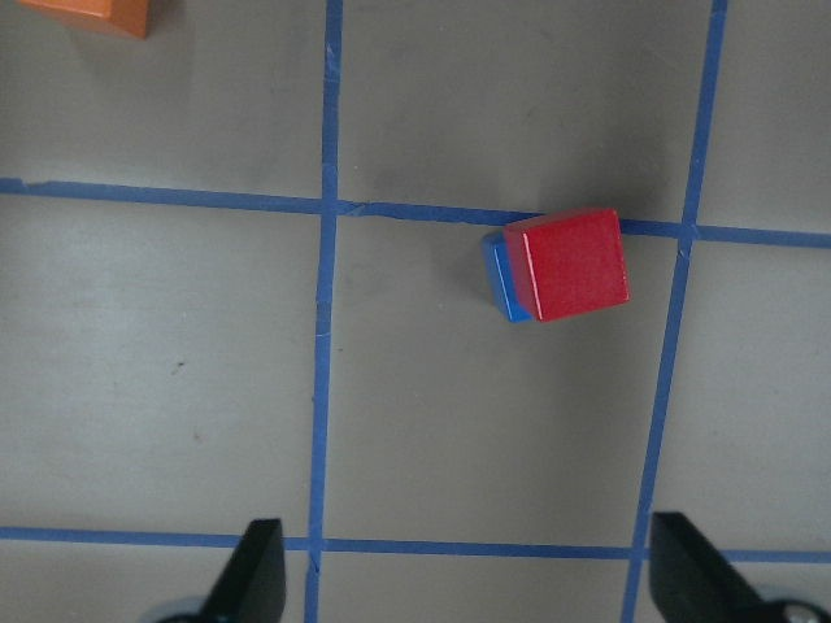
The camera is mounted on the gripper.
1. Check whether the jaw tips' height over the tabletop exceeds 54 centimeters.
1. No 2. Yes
1
